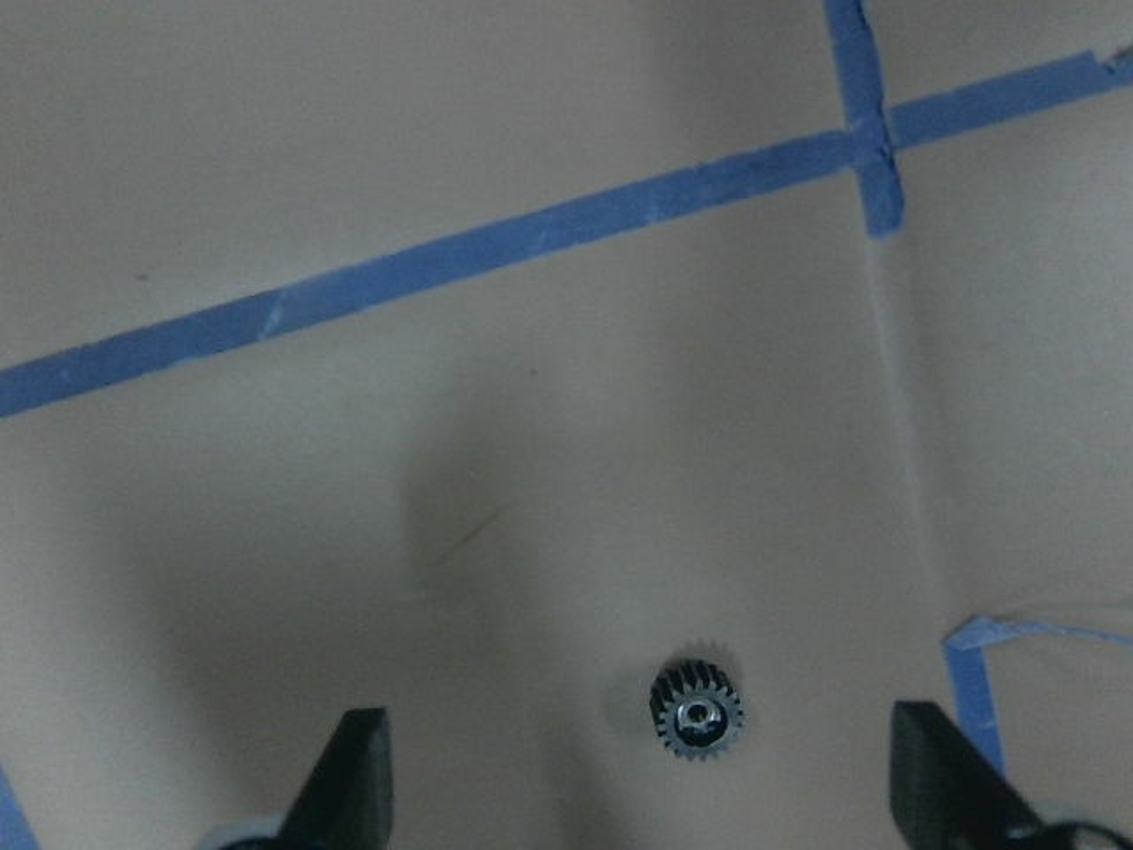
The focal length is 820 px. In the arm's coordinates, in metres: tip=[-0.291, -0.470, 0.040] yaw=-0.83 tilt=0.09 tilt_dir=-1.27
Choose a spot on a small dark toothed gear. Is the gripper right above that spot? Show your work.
Small dark toothed gear: pixel (694, 700)
Going straight down, the gripper lands at: (608, 634)
Gap right in the image ≈ 0.021 m
Gap up in the image ≈ -0.016 m
Image right, in the arm's axes = (cos(yaw), sin(yaw)) = (cos(-0.83), sin(-0.83)) = (0.675, -0.738)
Image up, in the arm's axes = (-sin(yaw), cos(yaw)) = (0.738, 0.675)
Move = gap right × image right + gap up × image up = 0.021 × (0.675, -0.738) + (-0.016) × (0.738, 0.675) = (0.002, -0.026) m
Target = tip + move = (-0.291, -0.470) + (0.002, -0.026) = (-0.289, -0.496) m
Distance to move = √(0.002² + (-0.026)²) = 0.026 m
Lined up (within 0.02 m)? 0.026 ≥ 0.02, so no
